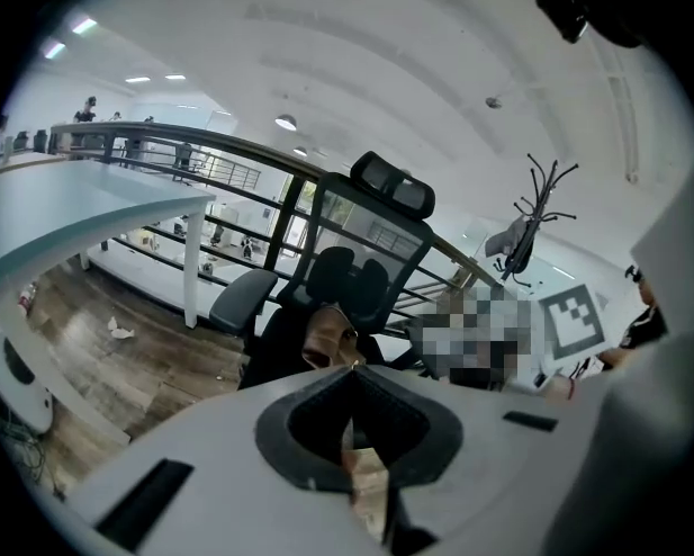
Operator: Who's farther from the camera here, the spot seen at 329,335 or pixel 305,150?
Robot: pixel 305,150
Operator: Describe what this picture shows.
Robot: A wide-angle view of a bright office with an office chair in front of a metal railing, a white table on the left, a coat stand on the right, and part of a gripper in the foreground.
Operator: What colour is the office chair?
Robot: Black.
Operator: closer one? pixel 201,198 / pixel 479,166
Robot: pixel 201,198
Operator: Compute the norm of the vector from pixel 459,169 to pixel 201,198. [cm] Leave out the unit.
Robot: 471
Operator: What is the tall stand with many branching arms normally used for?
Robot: It is normally used for hanging up coats, hats and bags.
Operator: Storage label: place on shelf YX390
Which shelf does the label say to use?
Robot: Shelf YX390
